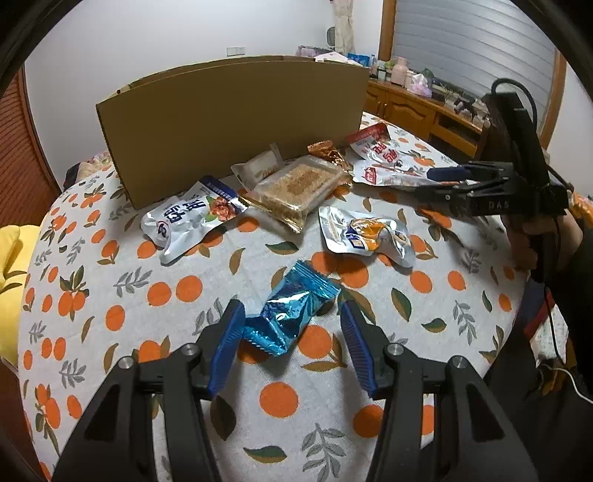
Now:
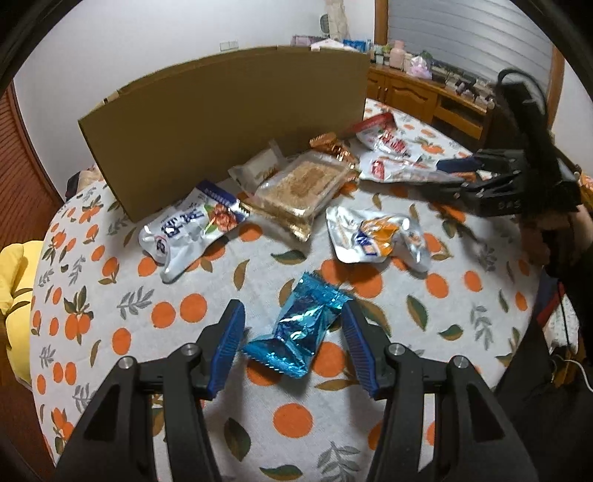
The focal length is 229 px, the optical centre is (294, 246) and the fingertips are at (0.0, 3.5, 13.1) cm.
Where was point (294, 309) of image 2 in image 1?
[282, 293]
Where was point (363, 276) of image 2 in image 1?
[350, 268]
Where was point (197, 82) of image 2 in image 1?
[207, 83]
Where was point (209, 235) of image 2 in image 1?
[209, 224]
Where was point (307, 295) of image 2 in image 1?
[297, 281]
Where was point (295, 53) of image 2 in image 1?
[300, 63]
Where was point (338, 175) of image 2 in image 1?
[332, 177]
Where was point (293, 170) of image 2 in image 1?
[290, 171]
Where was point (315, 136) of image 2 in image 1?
[313, 143]
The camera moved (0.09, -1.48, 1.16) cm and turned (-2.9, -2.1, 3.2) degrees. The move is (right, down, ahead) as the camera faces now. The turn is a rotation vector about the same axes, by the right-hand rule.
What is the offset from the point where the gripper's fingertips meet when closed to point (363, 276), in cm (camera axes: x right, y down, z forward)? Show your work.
Match in image 1: (350, 268)
Lens distortion: small
With the camera's turn undone = (350, 268) rotated by (2.9, 2.1, -3.2) degrees = (360, 253)
Parallax in y = 253 - 276 = -23 px
Pixels from centre = 253 - 246 = 7 px
Depth = (focal length * move down - pixels from centre * move ahead) / parallax = (229 * (-1.48) - 7 * 1.16) / (-23) = (-338.92 - 8.12) / (-23) = -347.04 / (-23) = 15.1 cm
Right of the camera ≈ 4.7 cm
Down from the camera ≈ 2.1 cm
From the fingertips = (right, down, depth) - fingertips = (4.7, 2.1, 15.1) - (0.0, 3.5, 13.1) = (4.7, -1.4, 2.0) cm
If I closed now, would that point be between the fingertips? no
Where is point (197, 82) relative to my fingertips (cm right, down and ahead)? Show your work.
Match in image 1: (207, 83)
Lens distortion: noticeable, but triangulation still works here
With the camera's turn undone = (207, 83) rotated by (2.9, 2.1, -3.2) degrees = (204, 72)
Parallax in y = 72 - 82 = -10 px
Pixels from centre = 72 - 246 = -174 px
Depth = (focal length * move down - pixels from centre * move ahead) / parallax = (229 * (-1.48) - (-174) * 1.16) / (-10) = (-338.92 - (-201.84)) / (-10) = -137.08 / (-10) = 13.7 cm
Right of the camera ≈ -7.9 cm
Down from the camera ≈ -13.2 cm
From the fingertips = (right, down, depth) - fingertips = (-7.9, -13.2, 13.7) - (0.0, 3.5, 13.1) = (-7.9, -16.7, 0.6) cm
If I closed now, would that point be between the fingertips? no
